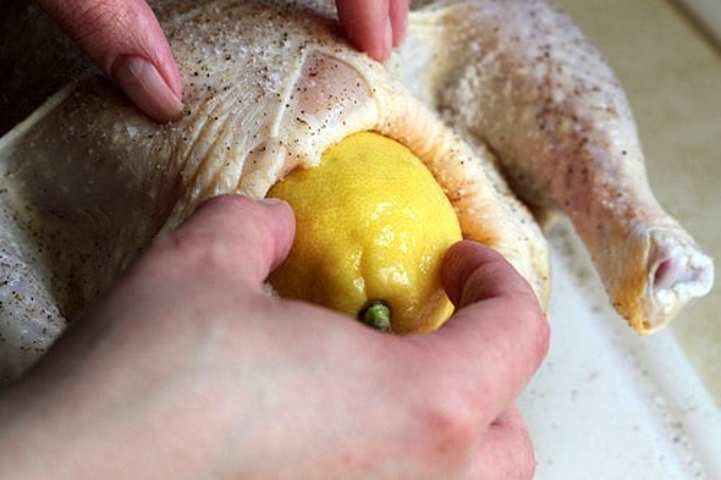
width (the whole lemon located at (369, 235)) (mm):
62
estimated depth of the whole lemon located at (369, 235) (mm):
482
